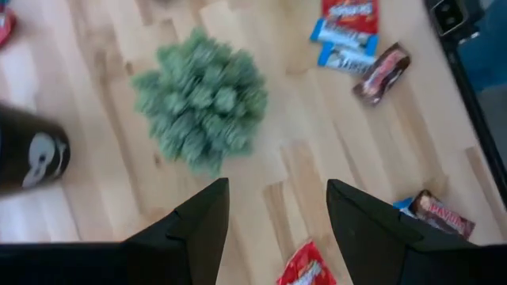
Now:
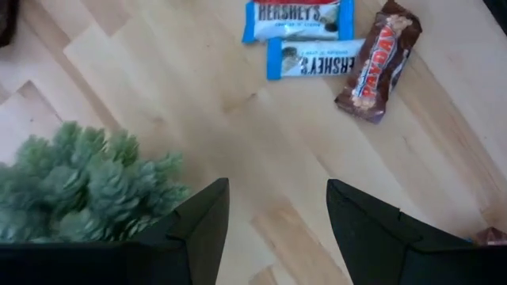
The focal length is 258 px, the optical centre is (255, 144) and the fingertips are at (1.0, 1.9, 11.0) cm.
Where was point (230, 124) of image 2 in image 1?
[287, 83]
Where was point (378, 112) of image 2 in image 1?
[376, 98]
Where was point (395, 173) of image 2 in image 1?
[377, 144]
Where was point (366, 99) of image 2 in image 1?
[372, 88]
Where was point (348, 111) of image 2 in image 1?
[359, 95]
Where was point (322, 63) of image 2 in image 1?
[352, 63]
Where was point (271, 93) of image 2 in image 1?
[316, 73]
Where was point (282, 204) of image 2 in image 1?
[302, 142]
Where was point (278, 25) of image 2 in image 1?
[333, 36]
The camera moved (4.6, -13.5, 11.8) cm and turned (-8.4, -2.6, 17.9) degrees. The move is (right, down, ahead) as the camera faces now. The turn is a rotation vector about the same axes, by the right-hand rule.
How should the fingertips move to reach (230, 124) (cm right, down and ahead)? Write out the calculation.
Match in image 1: (287, 83)
Lens distortion: small
Corrected for the turn = (287, 83) rotated by (8.4, 2.6, -17.9) degrees = (273, 32)
Disparity in y = 32 - 124 = -92 px
Pixels from centre = 32 - 144 = -112 px
Depth = (focal length * move down - pixels from centre * move ahead) / disparity = (258 * (-13.5) - (-112) * 11.8) / (-92) = (-3483 - (-1321.6)) / (-92) = -2161.4 / (-92) = 23.5 cm
Right of the camera = (x - centre x) * depth / focal length = (230 - 255) * 23.5 / 258 = -2.3 cm
Down from the camera = (y - centre y) * depth / focal length = (124 - 144) * 23.5 / 258 = -1.8 cm
From the fingertips = (right, down, depth) - fingertips = (-2.3, -1.8, 23.5) - (1.0, 1.9, 11.0) = (-3.3, -3.7, 12.5) cm
Between the fingers? no
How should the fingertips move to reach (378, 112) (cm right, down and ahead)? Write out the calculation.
Match in image 1: (376, 98)
Lens distortion: small
Corrected for the turn = (376, 98) rotated by (8.4, 2.6, -17.9) degrees = (369, 17)
Disparity in y = 17 - 112 = -95 px
Pixels from centre = 17 - 144 = -127 px
Depth = (focal length * move down - pixels from centre * move ahead) / disparity = (258 * (-13.5) - (-127) * 11.8) / (-95) = (-3483 - (-1498.6)) / (-95) = -1984.4 / (-95) = 20.9 cm
Right of the camera = (x - centre x) * depth / focal length = (378 - 255) * 20.9 / 258 = 10.0 cm
Down from the camera = (y - centre y) * depth / focal length = (112 - 144) * 20.9 / 258 = -2.6 cm
From the fingertips = (right, down, depth) - fingertips = (10.0, -2.6, 20.9) - (1.0, 1.9, 11.0) = (9.0, -4.5, 9.9) cm
Between the fingers? no
